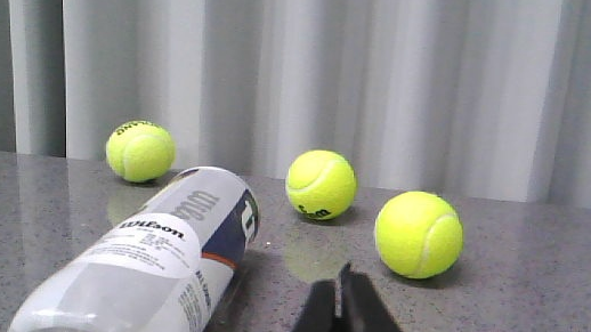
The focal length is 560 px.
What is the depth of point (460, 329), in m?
0.362
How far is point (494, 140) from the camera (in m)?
0.677
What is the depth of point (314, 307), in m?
0.098
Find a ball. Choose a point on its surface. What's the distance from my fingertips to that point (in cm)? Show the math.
Where the fingertips would meet: at (346, 318), depth ≈ 11.7 cm
Ball: at (418, 229), depth ≈ 40.5 cm
Ahead = object depth − fingertip depth = 40.5 − 11.7 = 28.8 cm
Right of the fingertips ≈ 5.9 cm
Down from the fingertips ≈ 1.5 cm
Distance = √(ahead² + right² + down²) = √(28.8² + 5.9² + 1.5²) = 29.4 cm
